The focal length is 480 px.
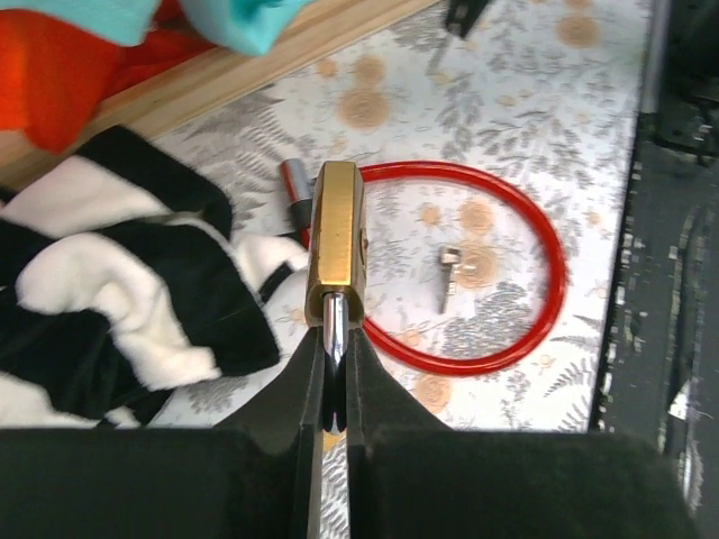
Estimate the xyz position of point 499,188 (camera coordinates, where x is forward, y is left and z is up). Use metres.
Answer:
(0.404, -0.115, 0.067)

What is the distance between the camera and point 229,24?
0.311 metres

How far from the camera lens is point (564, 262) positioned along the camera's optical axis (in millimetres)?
384

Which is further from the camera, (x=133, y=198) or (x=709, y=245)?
(x=709, y=245)

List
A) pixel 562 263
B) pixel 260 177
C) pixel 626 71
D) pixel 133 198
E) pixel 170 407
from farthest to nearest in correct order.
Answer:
pixel 626 71 > pixel 260 177 > pixel 562 263 > pixel 170 407 > pixel 133 198

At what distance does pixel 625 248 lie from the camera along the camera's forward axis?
0.398 meters

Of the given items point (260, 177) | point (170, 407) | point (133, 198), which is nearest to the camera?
point (133, 198)

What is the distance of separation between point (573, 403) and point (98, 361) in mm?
330

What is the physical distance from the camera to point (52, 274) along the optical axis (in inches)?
10.99

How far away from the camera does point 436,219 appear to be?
1.326ft

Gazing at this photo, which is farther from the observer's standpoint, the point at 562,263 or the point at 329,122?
the point at 329,122

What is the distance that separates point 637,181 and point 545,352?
0.172 m

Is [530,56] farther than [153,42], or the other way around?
[530,56]

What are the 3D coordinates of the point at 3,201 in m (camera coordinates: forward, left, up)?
(0.327, 0.249, 0.048)

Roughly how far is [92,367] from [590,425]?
1.120 feet

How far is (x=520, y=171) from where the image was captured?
0.419 metres

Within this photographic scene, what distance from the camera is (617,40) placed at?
0.460m

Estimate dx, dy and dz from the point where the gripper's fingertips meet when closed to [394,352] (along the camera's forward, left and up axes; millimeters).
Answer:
(213, -33, -41)

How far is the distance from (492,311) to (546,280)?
2.04 inches

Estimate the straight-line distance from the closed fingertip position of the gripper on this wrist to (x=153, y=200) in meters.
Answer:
0.227

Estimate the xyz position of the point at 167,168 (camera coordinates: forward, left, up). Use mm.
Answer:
(324, 130, 68)

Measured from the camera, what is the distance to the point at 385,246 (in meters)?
0.397

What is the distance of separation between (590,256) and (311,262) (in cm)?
33.4

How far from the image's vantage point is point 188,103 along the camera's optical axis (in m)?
0.411

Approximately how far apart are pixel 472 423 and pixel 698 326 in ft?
0.632

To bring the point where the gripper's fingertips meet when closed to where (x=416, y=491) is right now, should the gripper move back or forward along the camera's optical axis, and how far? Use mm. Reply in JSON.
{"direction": "back", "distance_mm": 116}

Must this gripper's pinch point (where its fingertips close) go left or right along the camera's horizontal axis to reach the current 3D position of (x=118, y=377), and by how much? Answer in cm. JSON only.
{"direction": "left", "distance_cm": 15.0}
